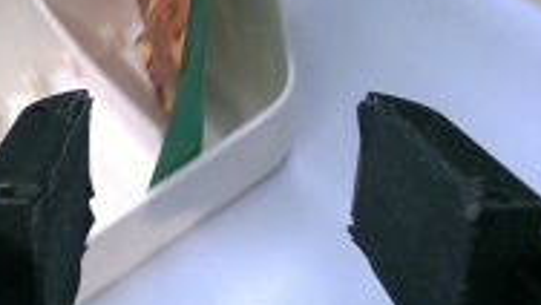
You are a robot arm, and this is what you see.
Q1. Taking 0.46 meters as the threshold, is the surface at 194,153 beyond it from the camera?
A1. nope

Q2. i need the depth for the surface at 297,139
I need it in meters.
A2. 0.299 meters

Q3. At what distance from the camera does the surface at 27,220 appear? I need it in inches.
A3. 2.7 inches

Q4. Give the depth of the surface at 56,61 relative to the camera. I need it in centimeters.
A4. 32.6 centimeters

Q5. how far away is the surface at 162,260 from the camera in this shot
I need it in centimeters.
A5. 26.7 centimeters

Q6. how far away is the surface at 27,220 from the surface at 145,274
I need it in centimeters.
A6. 20.3 centimeters

